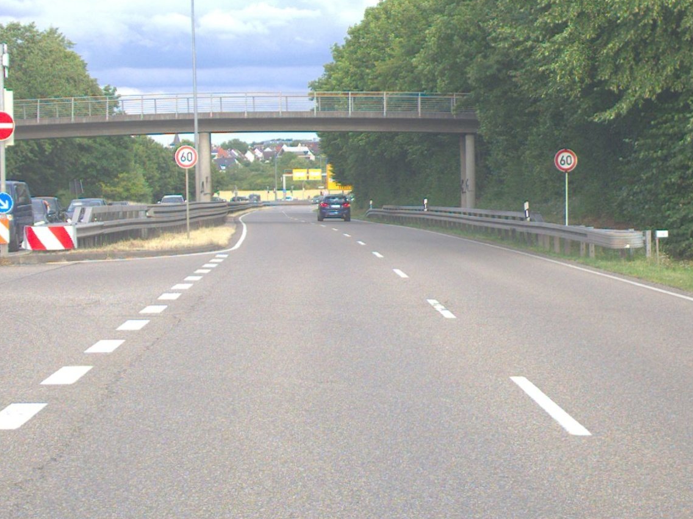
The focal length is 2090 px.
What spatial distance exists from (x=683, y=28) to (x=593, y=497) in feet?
123

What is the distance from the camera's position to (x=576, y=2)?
47.4 metres

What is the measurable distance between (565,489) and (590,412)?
3.67 metres

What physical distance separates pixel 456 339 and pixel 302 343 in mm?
1762

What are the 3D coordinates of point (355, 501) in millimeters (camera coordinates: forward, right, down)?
(10225, 46, 1172)

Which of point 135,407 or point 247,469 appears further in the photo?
point 135,407

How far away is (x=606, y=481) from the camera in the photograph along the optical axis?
36.3 feet

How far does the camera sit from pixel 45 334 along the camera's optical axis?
2146cm

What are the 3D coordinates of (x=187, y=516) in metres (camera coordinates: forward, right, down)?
(9.72, -0.74, 1.19)

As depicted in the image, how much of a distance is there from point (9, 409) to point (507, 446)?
3825 millimetres

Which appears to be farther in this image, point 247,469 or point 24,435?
point 24,435

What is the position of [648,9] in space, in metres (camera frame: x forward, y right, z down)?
(45.86, 6.64, -5.46)

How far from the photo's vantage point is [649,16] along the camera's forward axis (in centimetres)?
4595

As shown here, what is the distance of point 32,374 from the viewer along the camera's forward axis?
56.0 ft

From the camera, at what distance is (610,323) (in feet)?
78.1

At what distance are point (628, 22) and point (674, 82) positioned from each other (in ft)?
5.84

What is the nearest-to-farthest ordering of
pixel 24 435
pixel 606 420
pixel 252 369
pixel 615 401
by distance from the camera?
pixel 24 435, pixel 606 420, pixel 615 401, pixel 252 369

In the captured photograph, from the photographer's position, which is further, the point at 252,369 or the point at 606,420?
the point at 252,369

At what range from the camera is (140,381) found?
1647 centimetres

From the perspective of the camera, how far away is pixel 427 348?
20065 millimetres

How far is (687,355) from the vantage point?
19.3m

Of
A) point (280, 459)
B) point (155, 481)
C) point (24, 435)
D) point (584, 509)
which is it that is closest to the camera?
point (584, 509)

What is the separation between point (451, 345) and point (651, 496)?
9.95 meters
